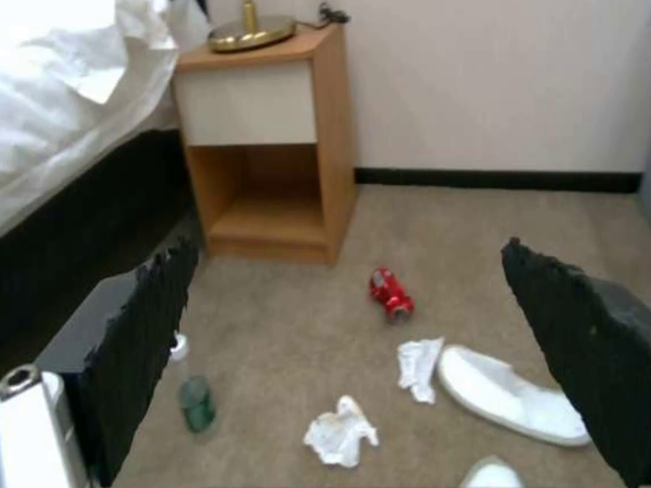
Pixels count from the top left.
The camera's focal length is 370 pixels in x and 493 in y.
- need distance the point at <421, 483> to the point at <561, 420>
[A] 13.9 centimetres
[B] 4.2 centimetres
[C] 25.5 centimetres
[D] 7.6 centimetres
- C
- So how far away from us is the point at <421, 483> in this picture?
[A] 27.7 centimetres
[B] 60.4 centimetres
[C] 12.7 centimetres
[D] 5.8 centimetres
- B
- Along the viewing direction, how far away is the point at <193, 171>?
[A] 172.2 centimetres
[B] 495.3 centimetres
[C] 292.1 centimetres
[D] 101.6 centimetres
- D
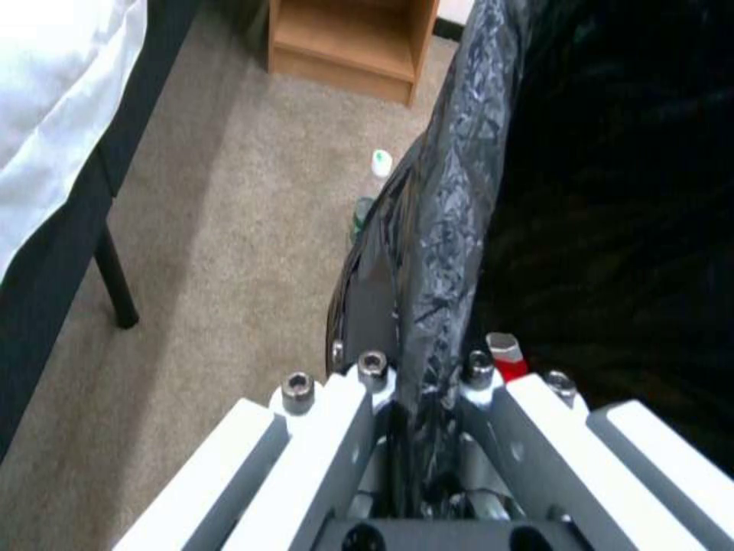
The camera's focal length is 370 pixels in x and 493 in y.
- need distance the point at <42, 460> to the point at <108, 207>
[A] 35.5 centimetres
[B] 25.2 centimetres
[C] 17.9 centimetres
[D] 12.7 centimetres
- B
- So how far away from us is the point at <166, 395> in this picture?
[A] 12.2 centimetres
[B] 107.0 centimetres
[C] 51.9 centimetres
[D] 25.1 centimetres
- C
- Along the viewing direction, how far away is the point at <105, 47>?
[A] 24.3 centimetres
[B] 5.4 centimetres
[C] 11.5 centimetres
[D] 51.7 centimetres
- A
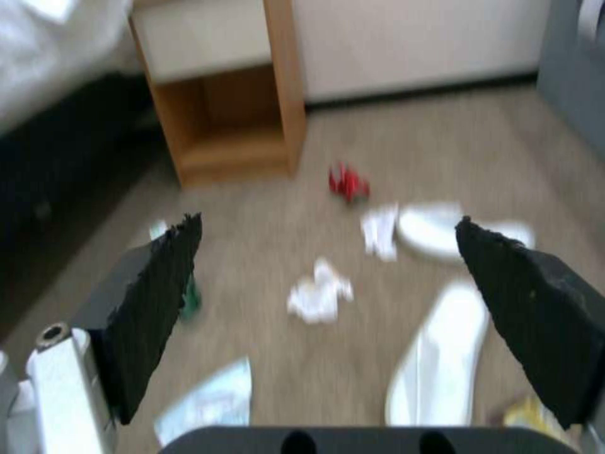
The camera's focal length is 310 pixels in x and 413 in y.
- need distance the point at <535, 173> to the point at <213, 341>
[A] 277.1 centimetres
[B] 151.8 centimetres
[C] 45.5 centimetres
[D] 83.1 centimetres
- D
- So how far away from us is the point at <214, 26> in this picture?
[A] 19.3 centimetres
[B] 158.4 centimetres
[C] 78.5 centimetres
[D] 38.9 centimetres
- C
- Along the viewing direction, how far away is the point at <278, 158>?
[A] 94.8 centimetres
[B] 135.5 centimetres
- A
